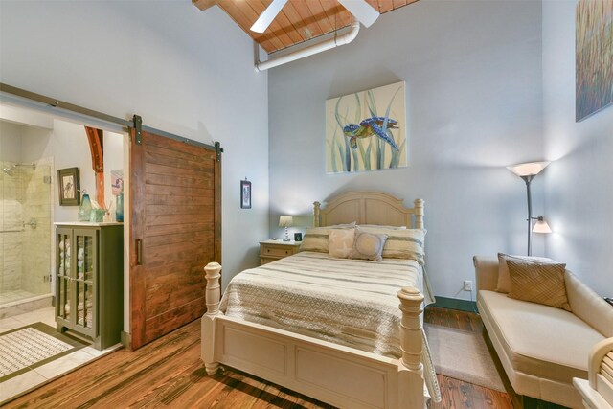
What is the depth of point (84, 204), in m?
2.668
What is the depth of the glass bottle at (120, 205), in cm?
238.3
